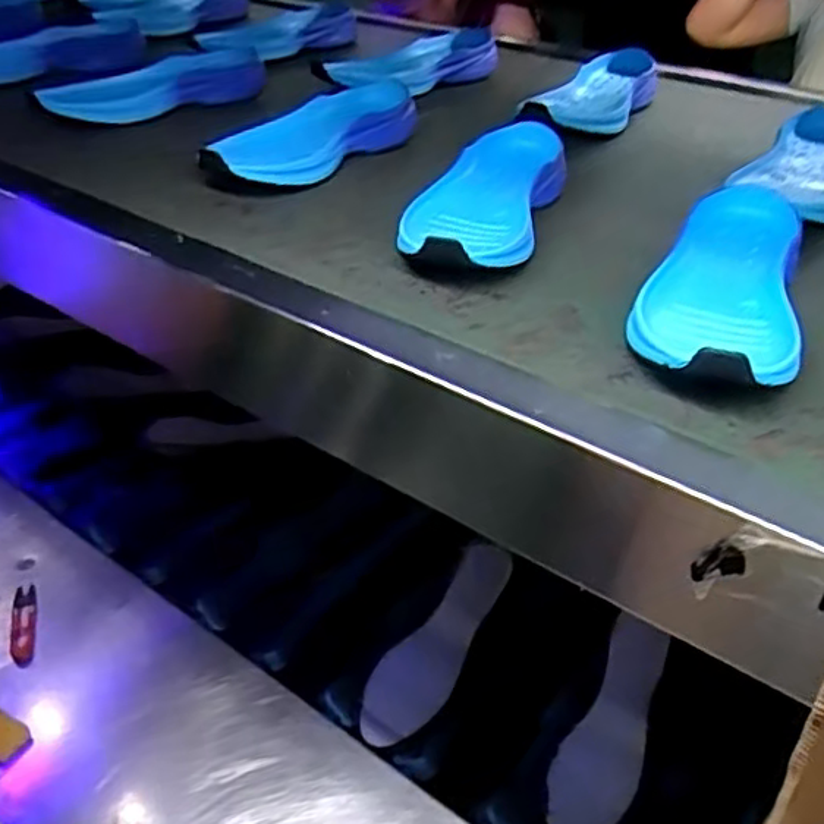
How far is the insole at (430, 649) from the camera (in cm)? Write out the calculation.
Opposite edges: (507, 554), (366, 741)
Real size ≈ 23.5 cm
Size in the image = √((507 − 366)² + (741 − 554)²) = 234 px
Focal length ≈ 820 px
Depth = focal length × real size ÷ size in the image = 820 × 23.5 ÷ 234 = 82.4 cm
